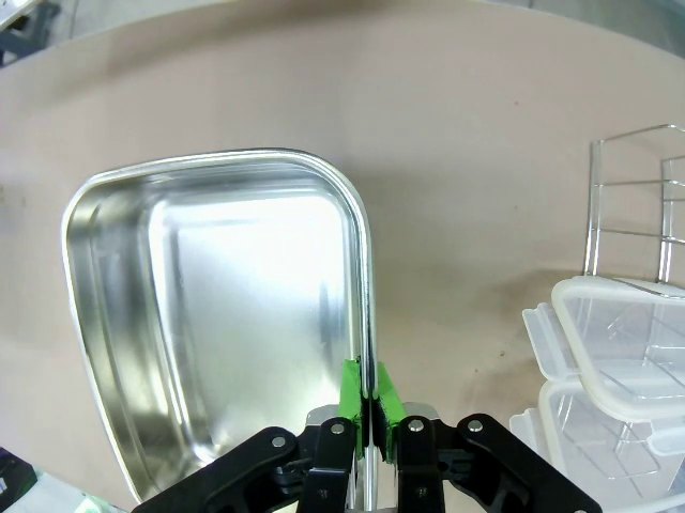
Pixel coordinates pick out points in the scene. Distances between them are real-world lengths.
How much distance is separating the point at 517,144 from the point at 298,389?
26.4 cm

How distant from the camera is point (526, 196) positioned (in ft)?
0.932

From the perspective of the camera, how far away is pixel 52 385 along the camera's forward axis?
37.5 cm

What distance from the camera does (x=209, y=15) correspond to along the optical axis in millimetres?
293

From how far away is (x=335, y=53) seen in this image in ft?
0.940

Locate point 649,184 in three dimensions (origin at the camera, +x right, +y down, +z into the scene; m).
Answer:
(0.275, -0.074, 0.265)

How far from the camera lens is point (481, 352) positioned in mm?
306

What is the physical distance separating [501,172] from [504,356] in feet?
0.500

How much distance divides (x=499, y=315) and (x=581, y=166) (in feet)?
0.477

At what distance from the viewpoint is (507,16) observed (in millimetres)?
263

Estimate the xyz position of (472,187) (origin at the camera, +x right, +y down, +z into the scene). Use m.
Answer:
(0.102, -0.062, 0.289)

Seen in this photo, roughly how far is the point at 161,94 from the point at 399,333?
0.305m

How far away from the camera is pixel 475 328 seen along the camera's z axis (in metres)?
0.304

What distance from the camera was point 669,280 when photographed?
272 millimetres

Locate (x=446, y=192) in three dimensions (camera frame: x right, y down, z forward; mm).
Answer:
(81, -58, 292)

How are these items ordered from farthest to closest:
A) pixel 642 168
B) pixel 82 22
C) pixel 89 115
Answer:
pixel 82 22 > pixel 89 115 > pixel 642 168

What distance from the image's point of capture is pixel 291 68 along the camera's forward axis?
0.960 ft

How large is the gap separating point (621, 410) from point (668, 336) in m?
0.221

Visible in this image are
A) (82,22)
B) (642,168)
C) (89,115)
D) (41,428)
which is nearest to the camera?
(642,168)

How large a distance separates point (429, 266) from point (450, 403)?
12.3 centimetres

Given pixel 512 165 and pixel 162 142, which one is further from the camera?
pixel 162 142

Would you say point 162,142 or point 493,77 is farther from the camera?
point 162,142

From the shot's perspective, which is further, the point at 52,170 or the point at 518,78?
the point at 52,170
